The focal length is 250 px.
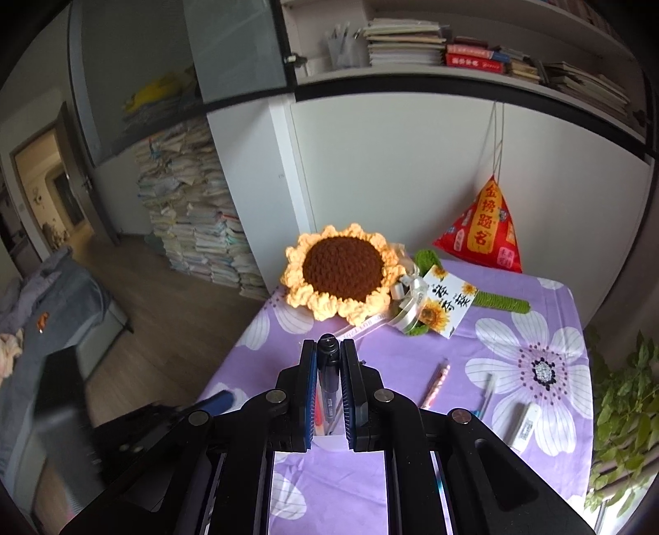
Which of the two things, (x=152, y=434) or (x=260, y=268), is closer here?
(x=152, y=434)

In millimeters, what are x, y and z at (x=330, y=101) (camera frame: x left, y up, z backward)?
(-7, 433, -502)

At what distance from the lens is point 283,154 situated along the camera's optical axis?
60.2cm

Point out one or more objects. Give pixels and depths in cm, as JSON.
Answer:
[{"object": "pink pen", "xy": [437, 381], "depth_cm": 28.6}]

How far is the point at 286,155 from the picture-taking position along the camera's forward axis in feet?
2.01

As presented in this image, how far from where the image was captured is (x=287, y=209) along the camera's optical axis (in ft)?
2.33

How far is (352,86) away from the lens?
0.47 m

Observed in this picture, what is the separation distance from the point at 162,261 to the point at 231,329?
42.36 inches

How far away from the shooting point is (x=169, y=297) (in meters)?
1.32

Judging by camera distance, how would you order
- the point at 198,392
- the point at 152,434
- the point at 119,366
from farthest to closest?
the point at 119,366 > the point at 198,392 > the point at 152,434

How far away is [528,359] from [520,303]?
0.10 meters

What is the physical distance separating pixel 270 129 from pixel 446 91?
431 millimetres

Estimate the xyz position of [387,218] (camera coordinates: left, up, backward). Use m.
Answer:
(-0.166, 0.174, -0.672)

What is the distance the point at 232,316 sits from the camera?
1.15m

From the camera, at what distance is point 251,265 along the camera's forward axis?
109.7 centimetres

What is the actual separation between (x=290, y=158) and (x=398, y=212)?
1.075 feet

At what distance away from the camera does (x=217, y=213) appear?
3.235 feet

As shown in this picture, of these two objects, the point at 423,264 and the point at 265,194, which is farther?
the point at 265,194
